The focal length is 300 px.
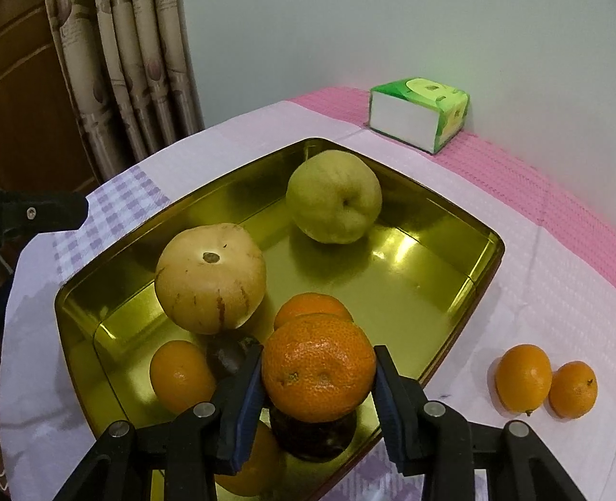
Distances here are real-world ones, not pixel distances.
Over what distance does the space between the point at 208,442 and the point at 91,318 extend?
159mm

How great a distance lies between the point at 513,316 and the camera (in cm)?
17.1

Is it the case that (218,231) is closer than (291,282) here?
Yes

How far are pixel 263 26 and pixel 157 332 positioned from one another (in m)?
0.666

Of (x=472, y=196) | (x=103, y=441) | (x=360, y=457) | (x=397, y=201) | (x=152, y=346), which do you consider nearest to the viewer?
(x=103, y=441)

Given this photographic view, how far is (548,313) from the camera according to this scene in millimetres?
170

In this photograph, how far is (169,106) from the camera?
34.42 inches

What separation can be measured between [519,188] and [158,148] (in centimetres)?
107.8

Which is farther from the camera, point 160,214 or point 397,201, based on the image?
point 397,201

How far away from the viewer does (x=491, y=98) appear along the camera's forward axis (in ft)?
1.035

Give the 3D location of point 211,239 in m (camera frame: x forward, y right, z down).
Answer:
(0.161, -0.055, -0.007)

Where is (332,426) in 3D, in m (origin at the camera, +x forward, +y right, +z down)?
(0.113, 0.010, 0.077)

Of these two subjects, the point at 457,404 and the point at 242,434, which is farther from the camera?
the point at 457,404

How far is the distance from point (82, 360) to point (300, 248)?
166mm

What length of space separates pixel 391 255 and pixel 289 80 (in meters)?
0.548

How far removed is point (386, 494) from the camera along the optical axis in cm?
10.5

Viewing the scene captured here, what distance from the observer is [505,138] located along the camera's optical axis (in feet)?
1.091

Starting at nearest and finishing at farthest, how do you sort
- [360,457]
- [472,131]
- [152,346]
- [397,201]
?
1. [360,457]
2. [152,346]
3. [397,201]
4. [472,131]

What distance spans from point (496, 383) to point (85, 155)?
1281mm

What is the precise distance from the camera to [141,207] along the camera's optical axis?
0.259m

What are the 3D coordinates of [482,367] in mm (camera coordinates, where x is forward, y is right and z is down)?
(149, 108, 70)

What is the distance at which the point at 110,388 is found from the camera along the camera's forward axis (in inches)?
5.57

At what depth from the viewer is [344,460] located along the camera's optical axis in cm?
11.9
